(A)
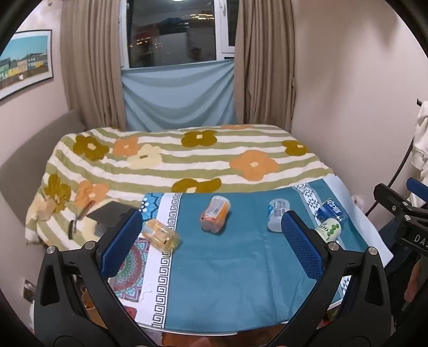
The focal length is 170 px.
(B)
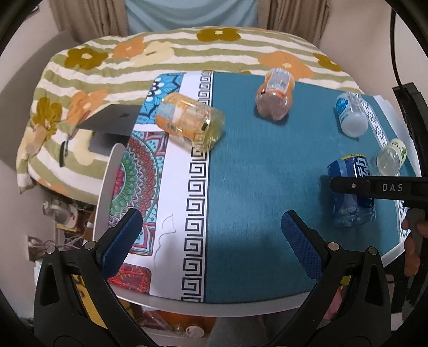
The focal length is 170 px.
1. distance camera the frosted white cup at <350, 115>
Approx. 20.4 centimeters.
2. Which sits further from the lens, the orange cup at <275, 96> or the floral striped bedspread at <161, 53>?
The floral striped bedspread.
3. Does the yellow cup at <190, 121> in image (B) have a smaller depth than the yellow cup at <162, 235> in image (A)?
Yes.
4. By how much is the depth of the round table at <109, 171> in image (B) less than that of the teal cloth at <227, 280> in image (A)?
11.0 centimeters.
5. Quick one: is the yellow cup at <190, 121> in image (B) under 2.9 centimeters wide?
No.
